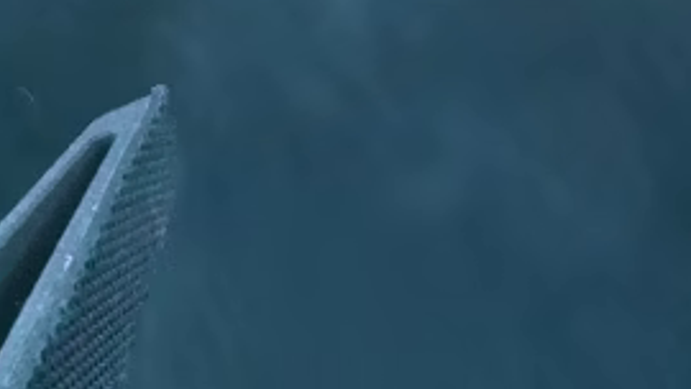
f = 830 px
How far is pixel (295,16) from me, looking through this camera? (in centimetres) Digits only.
32.5

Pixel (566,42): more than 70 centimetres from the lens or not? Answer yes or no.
no

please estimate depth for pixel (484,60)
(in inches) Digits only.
12.7

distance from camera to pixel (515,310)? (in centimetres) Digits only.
31.1

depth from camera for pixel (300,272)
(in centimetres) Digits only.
31.2

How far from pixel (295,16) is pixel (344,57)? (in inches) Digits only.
1.0

